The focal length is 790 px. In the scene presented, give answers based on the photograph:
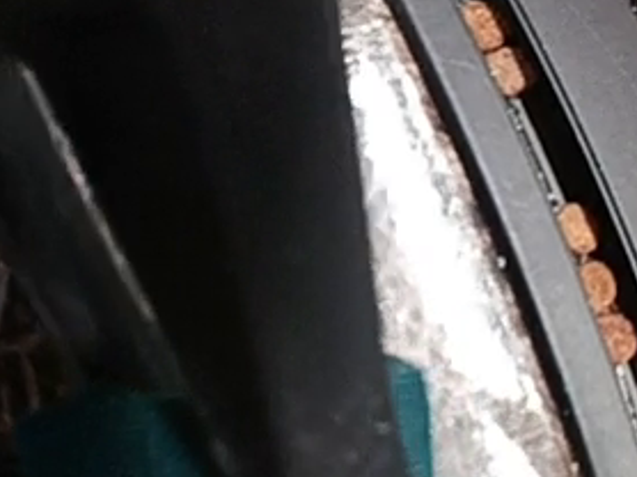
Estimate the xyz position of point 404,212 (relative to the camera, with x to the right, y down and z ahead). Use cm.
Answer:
(1.2, -0.4, 11.2)

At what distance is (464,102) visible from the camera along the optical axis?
11.6cm

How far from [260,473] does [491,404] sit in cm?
6.1

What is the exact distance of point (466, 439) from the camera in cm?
10.4

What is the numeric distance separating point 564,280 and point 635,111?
0.102 ft

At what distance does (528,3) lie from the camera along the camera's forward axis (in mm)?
121

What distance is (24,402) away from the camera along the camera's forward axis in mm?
102

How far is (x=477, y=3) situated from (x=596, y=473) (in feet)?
0.249

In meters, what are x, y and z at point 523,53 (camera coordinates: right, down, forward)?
(0.033, -0.030, 0.121)

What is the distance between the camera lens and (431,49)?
118mm

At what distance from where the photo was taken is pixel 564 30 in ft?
0.395

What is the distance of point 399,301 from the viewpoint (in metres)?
0.108

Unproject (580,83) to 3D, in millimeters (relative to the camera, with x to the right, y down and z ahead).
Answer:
(41, -25, 118)

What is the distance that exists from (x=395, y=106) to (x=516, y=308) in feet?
0.112

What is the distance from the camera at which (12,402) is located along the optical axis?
0.102 meters

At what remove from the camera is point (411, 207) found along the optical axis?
0.112 metres
